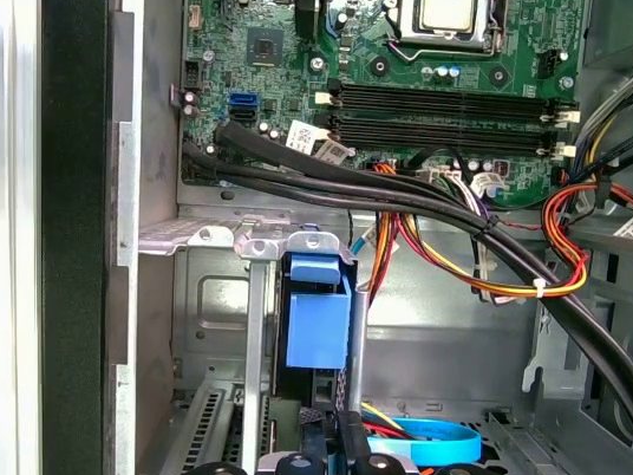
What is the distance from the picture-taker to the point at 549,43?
296 millimetres

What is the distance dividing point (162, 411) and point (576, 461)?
0.247 metres

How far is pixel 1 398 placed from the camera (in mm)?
142

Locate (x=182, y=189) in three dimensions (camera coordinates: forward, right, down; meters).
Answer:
(0.300, -0.087, -0.031)

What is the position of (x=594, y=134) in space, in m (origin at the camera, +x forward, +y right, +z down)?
(0.293, 0.172, -0.064)

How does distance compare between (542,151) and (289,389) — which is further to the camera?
(542,151)

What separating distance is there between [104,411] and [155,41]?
7.08 inches

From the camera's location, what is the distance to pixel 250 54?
28.4 centimetres

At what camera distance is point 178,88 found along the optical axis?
0.278m

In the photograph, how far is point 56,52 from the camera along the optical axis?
130mm

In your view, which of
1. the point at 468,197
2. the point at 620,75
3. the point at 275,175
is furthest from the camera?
the point at 620,75

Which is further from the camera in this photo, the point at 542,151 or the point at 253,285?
the point at 542,151

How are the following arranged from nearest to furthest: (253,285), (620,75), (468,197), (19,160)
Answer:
1. (19,160)
2. (253,285)
3. (468,197)
4. (620,75)

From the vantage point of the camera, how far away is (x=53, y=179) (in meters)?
0.134

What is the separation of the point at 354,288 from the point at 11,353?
11.4 cm

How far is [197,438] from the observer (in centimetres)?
24.8

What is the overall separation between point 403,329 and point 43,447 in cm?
23.6

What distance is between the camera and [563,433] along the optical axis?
0.294 meters

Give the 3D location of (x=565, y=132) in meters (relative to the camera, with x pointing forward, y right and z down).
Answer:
(0.283, 0.149, -0.063)

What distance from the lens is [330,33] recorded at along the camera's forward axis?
27.6 centimetres

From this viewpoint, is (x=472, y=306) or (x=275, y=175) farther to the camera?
(x=472, y=306)

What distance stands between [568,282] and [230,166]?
0.576 feet

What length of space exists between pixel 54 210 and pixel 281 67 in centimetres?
18.8
